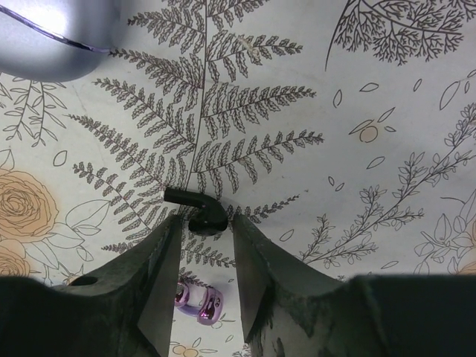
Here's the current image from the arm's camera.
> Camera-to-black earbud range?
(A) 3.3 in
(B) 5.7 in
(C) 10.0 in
B
